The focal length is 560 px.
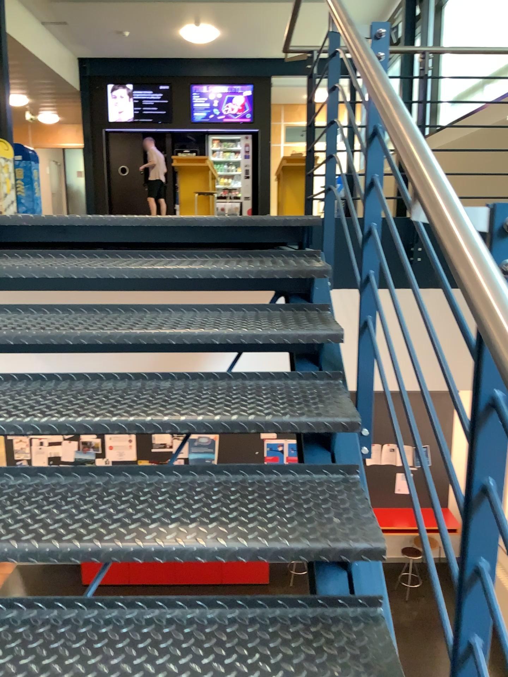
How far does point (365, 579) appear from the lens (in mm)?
1262

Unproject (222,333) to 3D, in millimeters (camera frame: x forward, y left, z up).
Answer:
(1743, 95, -7)

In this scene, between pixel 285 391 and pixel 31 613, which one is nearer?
pixel 31 613

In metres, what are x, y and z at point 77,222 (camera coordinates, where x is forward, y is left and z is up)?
(2.27, 0.71, 0.44)

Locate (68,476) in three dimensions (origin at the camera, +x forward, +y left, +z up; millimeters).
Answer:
(1465, 478, -376)

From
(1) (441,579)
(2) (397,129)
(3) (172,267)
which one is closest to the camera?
(2) (397,129)

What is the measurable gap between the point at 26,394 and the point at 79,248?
827 mm

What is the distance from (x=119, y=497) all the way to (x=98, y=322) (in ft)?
2.09

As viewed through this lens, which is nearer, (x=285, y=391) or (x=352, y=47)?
(x=352, y=47)

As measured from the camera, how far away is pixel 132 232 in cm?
230

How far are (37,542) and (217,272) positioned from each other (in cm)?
117

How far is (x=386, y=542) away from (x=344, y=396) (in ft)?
1.55

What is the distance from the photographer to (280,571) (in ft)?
4.29

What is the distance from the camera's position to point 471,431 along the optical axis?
880 millimetres

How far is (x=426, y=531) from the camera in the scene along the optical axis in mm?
1136

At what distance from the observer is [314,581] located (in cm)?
129

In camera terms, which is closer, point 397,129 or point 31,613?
point 397,129

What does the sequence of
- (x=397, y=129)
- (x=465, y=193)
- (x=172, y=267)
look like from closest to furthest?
(x=397, y=129) < (x=172, y=267) < (x=465, y=193)

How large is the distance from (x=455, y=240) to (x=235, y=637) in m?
0.92

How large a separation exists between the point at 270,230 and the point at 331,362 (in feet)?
2.41

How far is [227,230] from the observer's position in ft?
7.60

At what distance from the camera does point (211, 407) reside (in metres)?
1.51

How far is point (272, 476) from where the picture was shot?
4.84 feet
